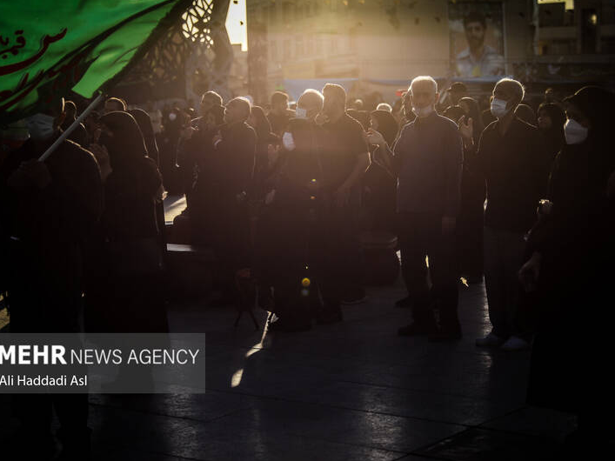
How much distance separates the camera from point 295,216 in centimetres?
915

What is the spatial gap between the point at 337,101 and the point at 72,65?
13.6 feet

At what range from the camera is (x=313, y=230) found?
31.1ft

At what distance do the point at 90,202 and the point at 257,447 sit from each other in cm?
164

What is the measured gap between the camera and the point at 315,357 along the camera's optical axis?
7844 millimetres

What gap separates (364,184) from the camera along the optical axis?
11928 millimetres

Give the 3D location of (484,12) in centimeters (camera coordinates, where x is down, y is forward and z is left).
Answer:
(-1552, 7497, -1264)

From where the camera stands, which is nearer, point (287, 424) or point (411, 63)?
point (287, 424)

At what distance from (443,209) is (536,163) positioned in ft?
2.59

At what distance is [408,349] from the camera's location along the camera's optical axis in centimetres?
800

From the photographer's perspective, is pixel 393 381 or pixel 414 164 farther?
pixel 414 164

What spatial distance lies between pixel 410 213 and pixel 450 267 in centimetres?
53

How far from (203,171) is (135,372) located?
3958 millimetres

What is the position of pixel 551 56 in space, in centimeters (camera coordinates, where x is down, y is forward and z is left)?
(-1266, 7677, -1783)

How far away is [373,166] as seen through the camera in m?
11.9

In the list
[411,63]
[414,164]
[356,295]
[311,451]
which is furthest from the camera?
[411,63]

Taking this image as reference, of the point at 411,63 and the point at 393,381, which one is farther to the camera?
the point at 411,63

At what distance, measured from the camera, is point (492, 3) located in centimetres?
7465

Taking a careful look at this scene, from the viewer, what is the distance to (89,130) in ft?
33.3

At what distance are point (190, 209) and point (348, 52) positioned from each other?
6886 centimetres

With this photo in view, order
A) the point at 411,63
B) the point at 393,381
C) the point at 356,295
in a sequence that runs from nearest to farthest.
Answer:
the point at 393,381, the point at 356,295, the point at 411,63

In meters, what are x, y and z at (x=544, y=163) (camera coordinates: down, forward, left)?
(-0.51, 7.96, -1.80)

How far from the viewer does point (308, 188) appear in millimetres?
9156
